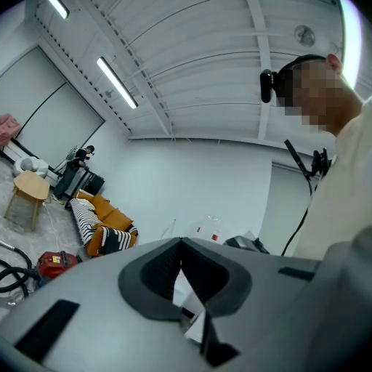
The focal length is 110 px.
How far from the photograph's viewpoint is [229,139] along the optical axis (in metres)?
1.840

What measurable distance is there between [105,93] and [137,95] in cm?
71.0

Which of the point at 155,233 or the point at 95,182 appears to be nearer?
the point at 155,233

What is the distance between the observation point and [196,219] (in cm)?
149.7

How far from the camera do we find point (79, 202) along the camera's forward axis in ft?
5.368

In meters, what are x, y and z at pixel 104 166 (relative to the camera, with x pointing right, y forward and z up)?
(-2.537, 2.924, 0.609)

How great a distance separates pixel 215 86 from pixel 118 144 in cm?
329.0

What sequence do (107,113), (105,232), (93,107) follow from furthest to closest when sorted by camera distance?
1. (107,113)
2. (93,107)
3. (105,232)

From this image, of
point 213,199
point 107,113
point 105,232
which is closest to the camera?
point 105,232

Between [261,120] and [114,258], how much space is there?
1908 mm

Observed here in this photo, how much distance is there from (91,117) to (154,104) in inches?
89.75

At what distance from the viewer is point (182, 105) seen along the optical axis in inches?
71.03

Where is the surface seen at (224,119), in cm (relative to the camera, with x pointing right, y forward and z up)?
(68.0, 171.6, 115.9)

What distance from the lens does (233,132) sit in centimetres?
181.5

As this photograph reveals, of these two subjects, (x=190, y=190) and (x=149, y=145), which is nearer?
(x=190, y=190)

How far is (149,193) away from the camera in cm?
200.2

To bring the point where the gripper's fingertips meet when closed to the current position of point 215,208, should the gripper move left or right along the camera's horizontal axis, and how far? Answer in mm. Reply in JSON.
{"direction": "right", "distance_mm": 406}

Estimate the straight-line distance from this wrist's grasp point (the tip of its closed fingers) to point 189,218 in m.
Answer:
1.481

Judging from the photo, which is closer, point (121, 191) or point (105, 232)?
point (105, 232)

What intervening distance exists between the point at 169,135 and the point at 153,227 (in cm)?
201.7

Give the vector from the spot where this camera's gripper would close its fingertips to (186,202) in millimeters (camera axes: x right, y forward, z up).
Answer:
(7, 1557, -209)

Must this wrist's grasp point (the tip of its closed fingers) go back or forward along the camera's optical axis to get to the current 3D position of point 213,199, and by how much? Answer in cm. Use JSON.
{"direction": "forward", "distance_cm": 144.9}

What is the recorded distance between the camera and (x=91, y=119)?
231.3cm

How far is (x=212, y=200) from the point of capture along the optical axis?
1.556 m

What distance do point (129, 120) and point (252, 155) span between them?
3.385 meters

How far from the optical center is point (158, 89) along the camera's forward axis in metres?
1.606

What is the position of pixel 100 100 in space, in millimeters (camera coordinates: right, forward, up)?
(-2458, 2186, 2529)
